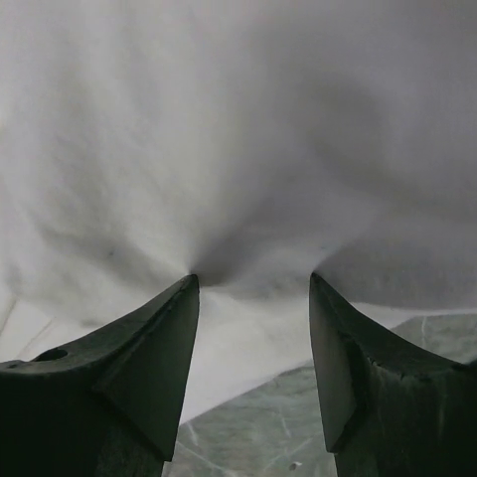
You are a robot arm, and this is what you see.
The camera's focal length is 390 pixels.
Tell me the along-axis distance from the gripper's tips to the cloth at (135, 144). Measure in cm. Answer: Around 2.3 cm
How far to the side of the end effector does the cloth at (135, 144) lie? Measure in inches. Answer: 1.5 in to the left
